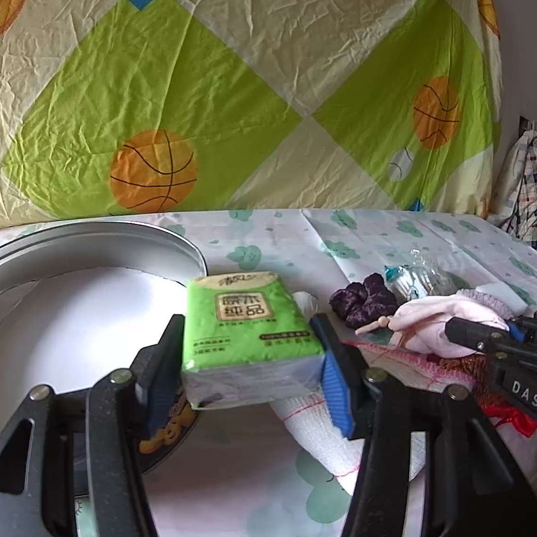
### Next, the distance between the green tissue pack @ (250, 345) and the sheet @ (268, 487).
10.4 cm

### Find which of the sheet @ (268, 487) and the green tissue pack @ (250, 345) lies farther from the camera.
The sheet

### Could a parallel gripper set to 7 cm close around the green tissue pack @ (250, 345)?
Yes

